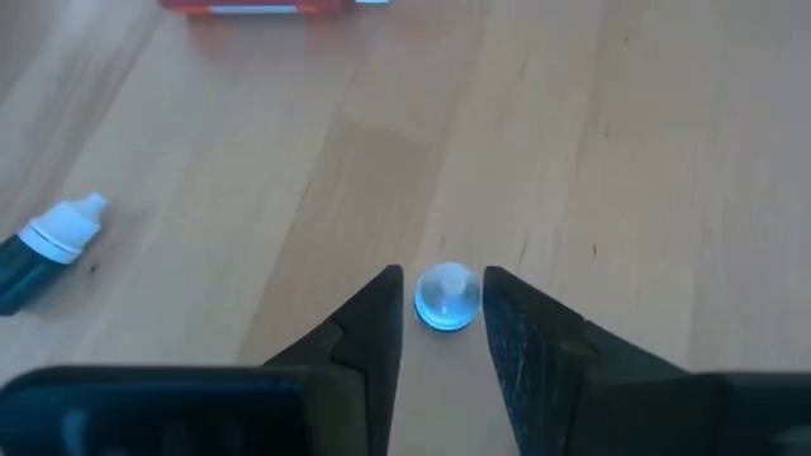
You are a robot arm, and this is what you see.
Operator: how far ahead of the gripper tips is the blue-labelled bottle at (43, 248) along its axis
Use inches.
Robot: 1.2in
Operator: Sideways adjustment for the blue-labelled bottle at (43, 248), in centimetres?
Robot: Left by 13.3cm
